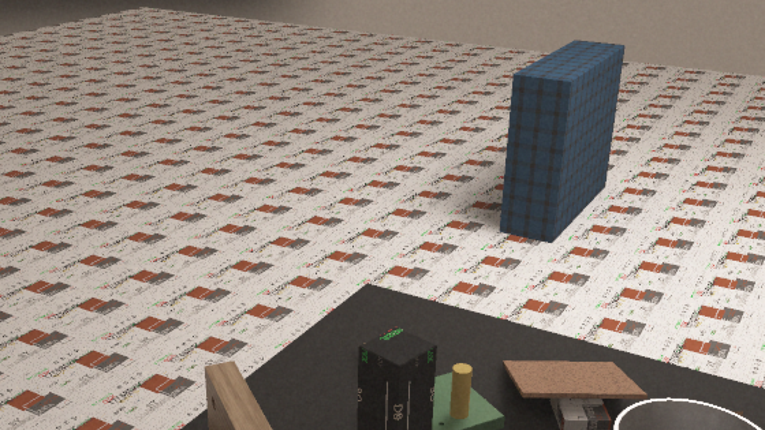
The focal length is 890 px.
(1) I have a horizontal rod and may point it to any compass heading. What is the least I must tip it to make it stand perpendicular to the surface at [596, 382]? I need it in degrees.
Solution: 74
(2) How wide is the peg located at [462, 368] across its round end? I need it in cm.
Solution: 1.7
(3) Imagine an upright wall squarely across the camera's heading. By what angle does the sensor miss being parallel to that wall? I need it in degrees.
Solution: 22
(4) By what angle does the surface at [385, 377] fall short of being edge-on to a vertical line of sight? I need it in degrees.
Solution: 0
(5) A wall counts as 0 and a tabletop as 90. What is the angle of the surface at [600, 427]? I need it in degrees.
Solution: 1
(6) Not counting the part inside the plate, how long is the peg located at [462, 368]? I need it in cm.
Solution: 4.8
